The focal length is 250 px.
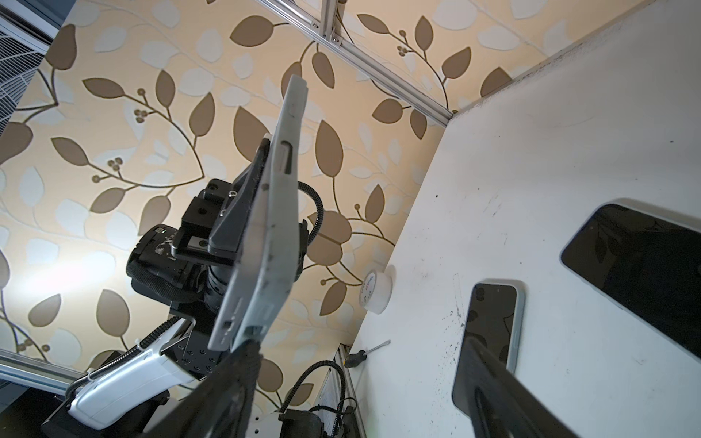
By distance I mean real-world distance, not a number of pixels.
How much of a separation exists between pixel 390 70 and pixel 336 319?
2.331 ft

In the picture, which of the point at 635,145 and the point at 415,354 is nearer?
the point at 635,145

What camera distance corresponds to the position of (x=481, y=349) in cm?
8.4

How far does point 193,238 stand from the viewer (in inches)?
7.71

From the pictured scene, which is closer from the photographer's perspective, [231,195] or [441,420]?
[231,195]

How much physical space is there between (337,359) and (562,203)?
66.5cm

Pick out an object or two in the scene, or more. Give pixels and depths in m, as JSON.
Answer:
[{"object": "case", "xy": [265, 227], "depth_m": 0.078}]

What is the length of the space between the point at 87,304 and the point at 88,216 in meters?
0.205

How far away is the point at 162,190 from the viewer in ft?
2.068

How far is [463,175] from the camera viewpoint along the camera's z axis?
0.529 metres

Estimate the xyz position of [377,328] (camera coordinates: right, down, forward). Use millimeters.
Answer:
(43, 256, 581)

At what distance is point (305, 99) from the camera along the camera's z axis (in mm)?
147

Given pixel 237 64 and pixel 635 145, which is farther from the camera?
pixel 237 64

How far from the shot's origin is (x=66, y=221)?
58.9 cm

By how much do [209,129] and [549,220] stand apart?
75.2 cm

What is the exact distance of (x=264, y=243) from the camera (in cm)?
7.4

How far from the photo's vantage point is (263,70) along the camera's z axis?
0.675 metres

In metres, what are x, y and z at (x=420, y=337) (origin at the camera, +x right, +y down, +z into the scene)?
(0.107, 0.204, 0.432)
